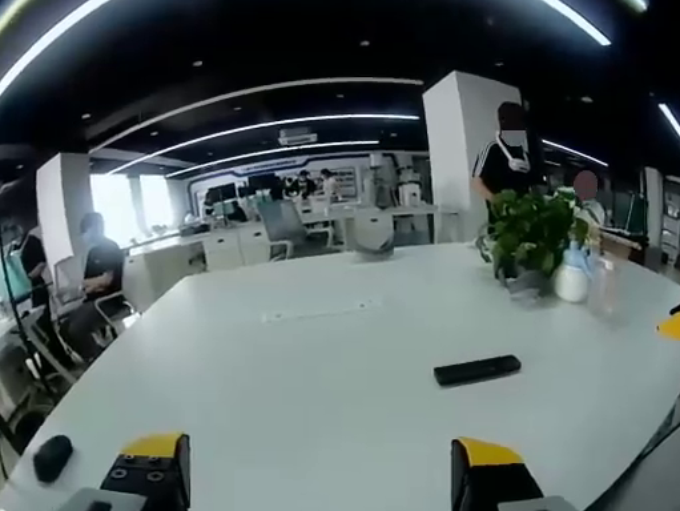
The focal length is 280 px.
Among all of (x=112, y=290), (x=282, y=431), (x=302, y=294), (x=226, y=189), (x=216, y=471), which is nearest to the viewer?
(x=216, y=471)

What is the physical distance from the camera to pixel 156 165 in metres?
4.807

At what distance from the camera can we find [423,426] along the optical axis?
28.8 centimetres

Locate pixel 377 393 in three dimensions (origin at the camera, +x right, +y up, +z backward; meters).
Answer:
(0.056, -0.193, -0.362)

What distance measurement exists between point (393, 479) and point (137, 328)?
780mm

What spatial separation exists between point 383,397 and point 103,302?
2.189 meters

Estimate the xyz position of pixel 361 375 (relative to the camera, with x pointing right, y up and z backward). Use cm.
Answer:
(3.5, -18.4, -40.4)

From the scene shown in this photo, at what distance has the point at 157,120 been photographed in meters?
3.237

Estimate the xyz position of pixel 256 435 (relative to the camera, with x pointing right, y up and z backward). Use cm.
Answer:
(-10.6, -22.5, -29.0)

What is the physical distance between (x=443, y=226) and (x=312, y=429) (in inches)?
124.98

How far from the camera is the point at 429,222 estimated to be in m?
3.454

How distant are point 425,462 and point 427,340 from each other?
269 millimetres

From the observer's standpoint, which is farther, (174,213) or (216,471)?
(174,213)

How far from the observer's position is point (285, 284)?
0.885 metres

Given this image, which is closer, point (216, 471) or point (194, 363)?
point (216, 471)

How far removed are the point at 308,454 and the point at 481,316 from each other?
0.466 m

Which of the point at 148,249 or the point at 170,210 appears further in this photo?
the point at 170,210

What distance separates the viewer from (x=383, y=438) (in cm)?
27.8

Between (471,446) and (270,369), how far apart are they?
415 mm

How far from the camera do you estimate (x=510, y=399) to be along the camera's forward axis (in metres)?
0.301

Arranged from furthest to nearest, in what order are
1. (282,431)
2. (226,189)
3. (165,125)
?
(226,189) → (165,125) → (282,431)

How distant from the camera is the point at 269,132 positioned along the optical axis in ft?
17.400

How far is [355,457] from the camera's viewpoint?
9.96 inches
